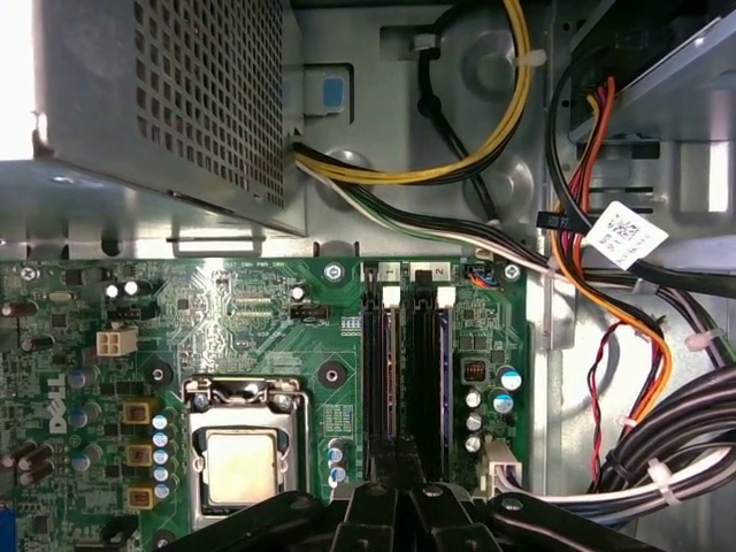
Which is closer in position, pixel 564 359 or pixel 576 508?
pixel 576 508

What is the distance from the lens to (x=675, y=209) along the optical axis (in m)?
0.186

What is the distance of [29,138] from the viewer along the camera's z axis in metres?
0.048

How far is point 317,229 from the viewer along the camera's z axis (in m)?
0.198

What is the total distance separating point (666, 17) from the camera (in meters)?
0.120

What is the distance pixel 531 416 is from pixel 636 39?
5.51 inches

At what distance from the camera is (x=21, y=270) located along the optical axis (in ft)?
0.642

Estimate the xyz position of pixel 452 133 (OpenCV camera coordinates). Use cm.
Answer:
(3.6, -6.2, 19.1)

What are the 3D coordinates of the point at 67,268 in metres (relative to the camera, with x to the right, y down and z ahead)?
(-0.129, -0.005, 0.195)

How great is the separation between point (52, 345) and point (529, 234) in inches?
8.23

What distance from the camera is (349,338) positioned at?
0.189 m

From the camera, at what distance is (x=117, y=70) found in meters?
0.062

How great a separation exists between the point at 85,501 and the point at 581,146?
260 mm

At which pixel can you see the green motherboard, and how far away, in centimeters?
(231,312), 19.2 centimeters

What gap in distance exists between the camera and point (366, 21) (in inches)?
7.66

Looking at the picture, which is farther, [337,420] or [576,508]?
[337,420]

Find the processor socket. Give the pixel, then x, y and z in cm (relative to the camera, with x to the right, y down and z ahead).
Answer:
(243, 454), at (-5.0, 7.2, 18.7)

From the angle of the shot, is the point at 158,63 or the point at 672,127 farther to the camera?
the point at 672,127

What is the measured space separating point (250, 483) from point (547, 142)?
169mm
